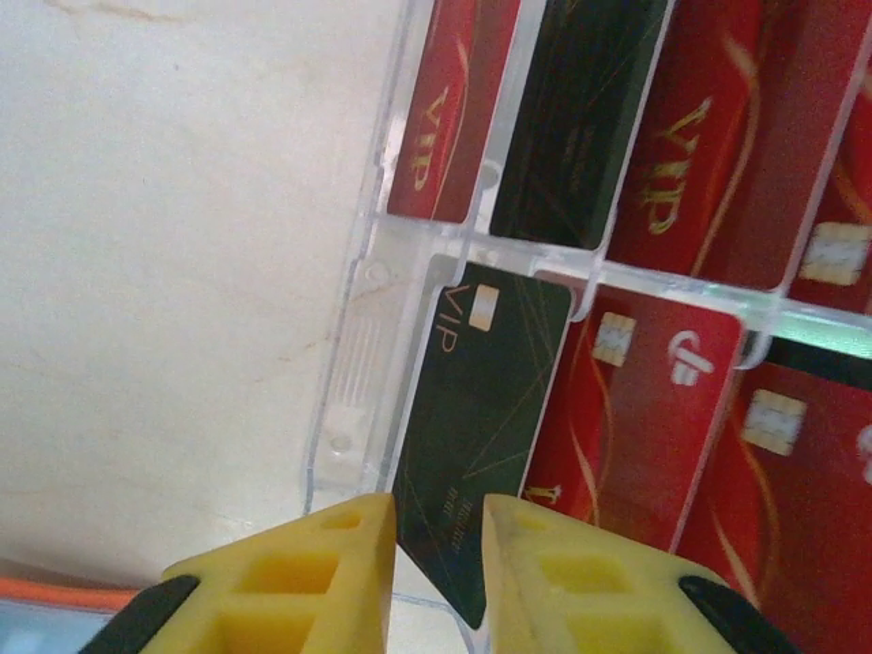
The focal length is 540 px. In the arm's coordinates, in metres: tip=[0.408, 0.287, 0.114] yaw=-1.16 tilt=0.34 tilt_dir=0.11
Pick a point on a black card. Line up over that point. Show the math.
Black card: pixel (477, 436)
Where the gripper would land: (419, 420)
Gap right in the picture ≈ 0.013 m
Gap up in the picture ≈ 0.001 m
Picture right, in the arm's axes = (cos(yaw), sin(yaw)) = (cos(-1.16), sin(-1.16)) = (0.399, -0.917)
Picture up, in the arm's axes = (-sin(yaw), cos(yaw)) = (0.917, 0.399)
Move = gap right × picture right + gap up × picture up = 0.013 × (0.399, -0.917) + 0.001 × (0.917, 0.399) = (0.006, -0.012) m
Target = tip + move = (0.408, 0.287) + (0.006, -0.012) = (0.414, 0.275) m
Length of the move = √(0.006² + (-0.012)²) = 0.013 m
Lined up before moving (within 0.02 m)? 0.013 < 0.02, so yes
